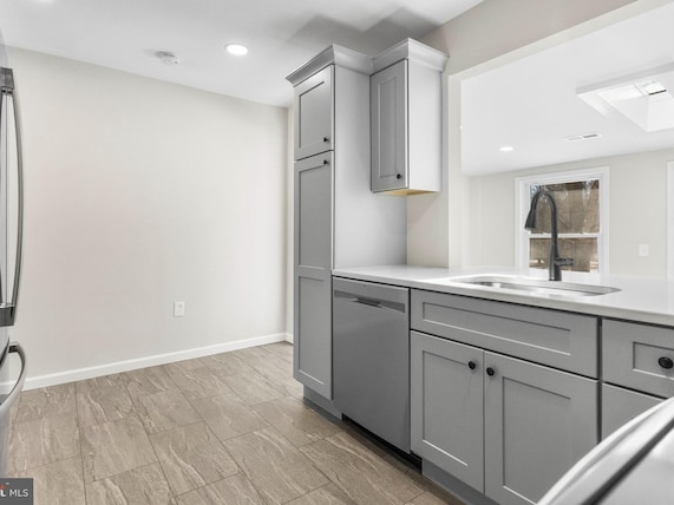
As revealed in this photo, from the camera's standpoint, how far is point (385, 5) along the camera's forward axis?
88.7 inches

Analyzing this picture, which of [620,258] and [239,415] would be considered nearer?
[239,415]

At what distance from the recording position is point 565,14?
6.10ft

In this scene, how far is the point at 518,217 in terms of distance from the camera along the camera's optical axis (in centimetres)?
604

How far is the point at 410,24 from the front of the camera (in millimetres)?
2443

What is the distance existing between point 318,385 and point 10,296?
1.60 m

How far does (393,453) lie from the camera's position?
195cm

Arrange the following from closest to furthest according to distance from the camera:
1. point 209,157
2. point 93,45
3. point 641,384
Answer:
1. point 641,384
2. point 93,45
3. point 209,157

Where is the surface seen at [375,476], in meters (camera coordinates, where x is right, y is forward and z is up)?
(0.17, 1.77, -1.00)

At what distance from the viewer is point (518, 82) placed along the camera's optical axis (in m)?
2.97

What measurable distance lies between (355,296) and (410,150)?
90 cm

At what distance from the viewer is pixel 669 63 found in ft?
8.39

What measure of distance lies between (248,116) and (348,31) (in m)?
1.49

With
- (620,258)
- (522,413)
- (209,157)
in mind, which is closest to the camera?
(522,413)

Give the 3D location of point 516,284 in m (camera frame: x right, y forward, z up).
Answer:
(0.86, 1.91, -0.16)

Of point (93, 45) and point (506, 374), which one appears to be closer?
point (506, 374)

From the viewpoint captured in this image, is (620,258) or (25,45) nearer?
(25,45)

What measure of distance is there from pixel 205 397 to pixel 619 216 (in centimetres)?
523

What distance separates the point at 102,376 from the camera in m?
2.96

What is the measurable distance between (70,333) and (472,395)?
9.24 ft

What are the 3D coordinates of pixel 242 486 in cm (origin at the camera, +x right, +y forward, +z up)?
(-41, 170, -102)

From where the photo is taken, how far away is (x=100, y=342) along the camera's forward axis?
9.79 ft

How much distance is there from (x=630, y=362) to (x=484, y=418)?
0.54m
